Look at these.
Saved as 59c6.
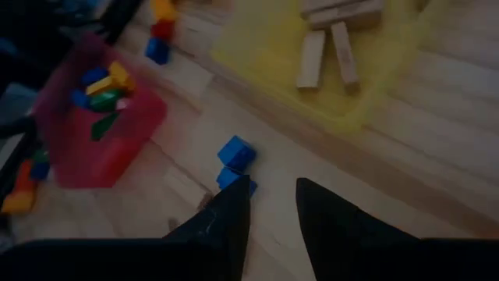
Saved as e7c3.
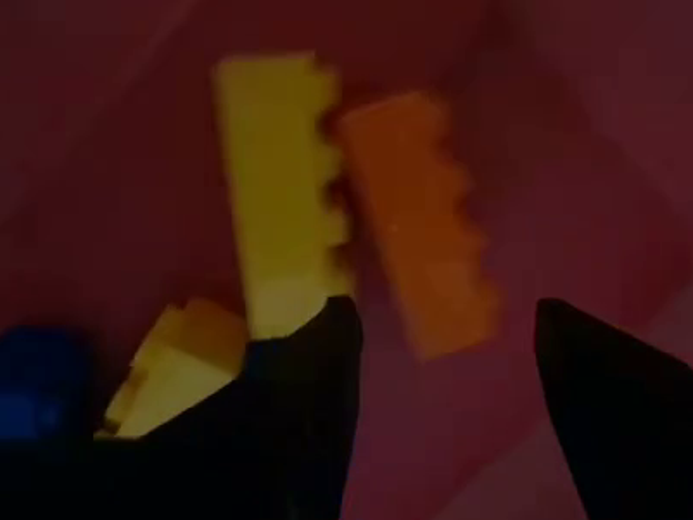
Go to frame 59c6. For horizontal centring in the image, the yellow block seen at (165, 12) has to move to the right.
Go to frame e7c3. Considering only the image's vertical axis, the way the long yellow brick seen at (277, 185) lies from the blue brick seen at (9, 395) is up.
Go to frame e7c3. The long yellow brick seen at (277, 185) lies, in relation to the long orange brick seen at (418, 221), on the left side of it in the image.
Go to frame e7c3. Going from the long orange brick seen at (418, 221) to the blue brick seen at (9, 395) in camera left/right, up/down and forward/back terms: 10 cm to the left, 4 cm down and 0 cm forward.
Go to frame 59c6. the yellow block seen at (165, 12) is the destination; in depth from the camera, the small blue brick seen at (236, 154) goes farther
